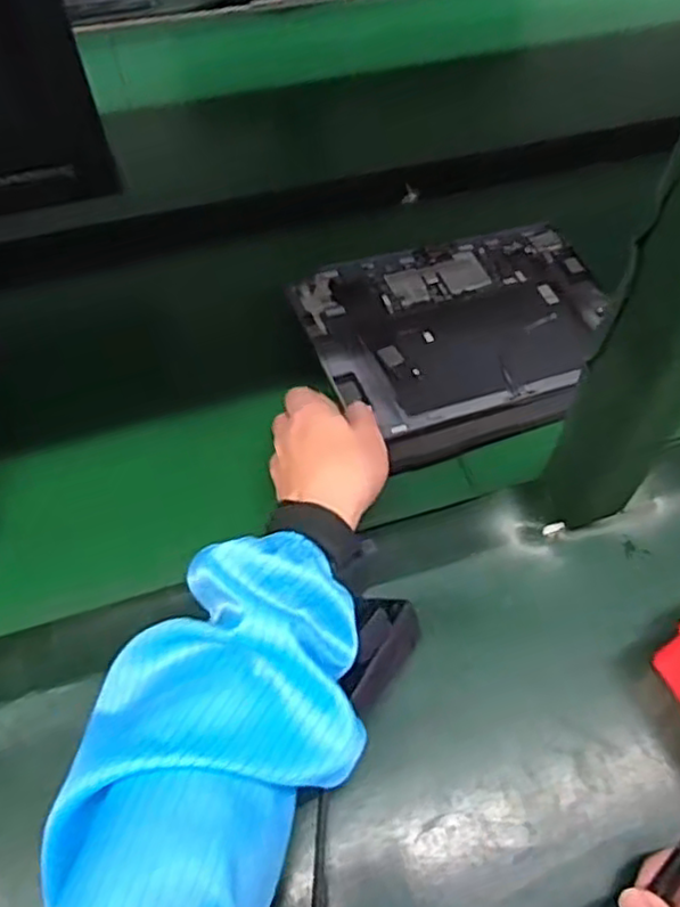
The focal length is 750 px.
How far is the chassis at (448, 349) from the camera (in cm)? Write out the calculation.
Endpoints: (330, 383), (599, 287)
Actual size ≈ 21.8 cm
Apparent size = sqrt((599 - 330)^2 + (383 - 287)^2) = 286 px
Depth = focal length * actual size / apparent size = 750 * 21.8 / 286 = 57.2 cm
